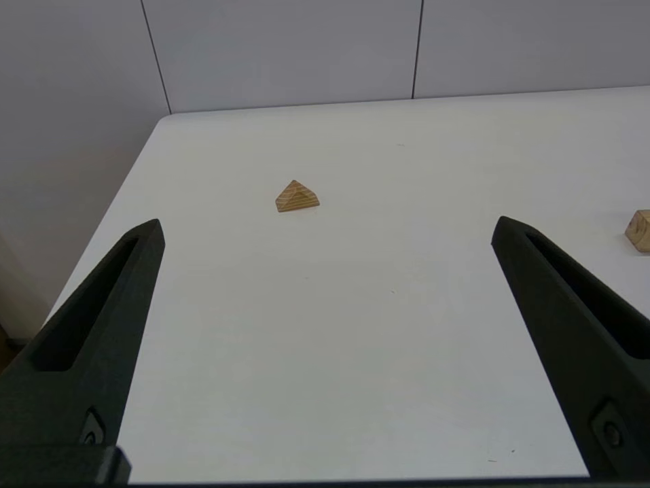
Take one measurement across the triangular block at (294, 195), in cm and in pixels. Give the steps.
Actual size ≈ 4.0 cm
Endpoints: (277, 198), (312, 192)
Size in the image = sqrt((312 - 277)^2 + (198 - 192)^2) = 36 px
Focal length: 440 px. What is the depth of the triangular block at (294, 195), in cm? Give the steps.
Distance from the camera = focal length * actual size / size in the image = 440 * 4.0 / 36 = 48.9 cm
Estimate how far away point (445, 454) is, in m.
0.288
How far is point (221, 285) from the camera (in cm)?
41.6
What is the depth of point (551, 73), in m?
0.691
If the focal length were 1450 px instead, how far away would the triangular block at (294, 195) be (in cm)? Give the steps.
Distance from the camera = focal length * actual size / size in the image = 1450 * 4.0 / 36 = 161.1 cm
